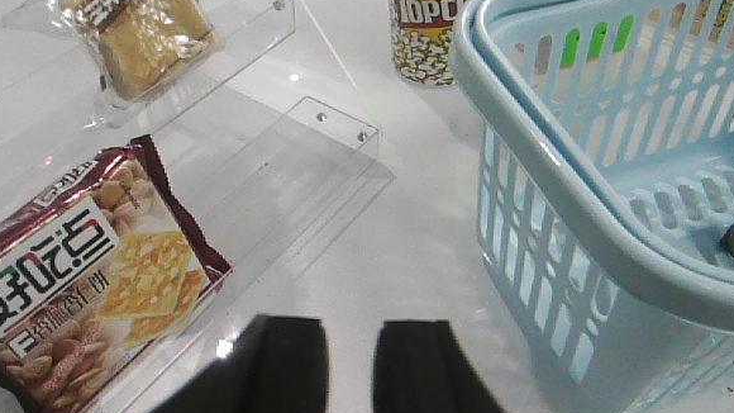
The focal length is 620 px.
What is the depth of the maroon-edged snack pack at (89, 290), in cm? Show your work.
Actual size ~ 11.1 cm
Endpoints: (27, 203), (135, 355)
Size in pixels = sqrt((135 - 27)**2 + (355 - 203)**2) = 186 px
Depth = focal length * actual size / size in pixels = 620 * 11.1 / 186 = 37.0 cm
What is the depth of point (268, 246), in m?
0.473
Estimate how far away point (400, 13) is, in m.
0.547
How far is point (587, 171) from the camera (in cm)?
25.7
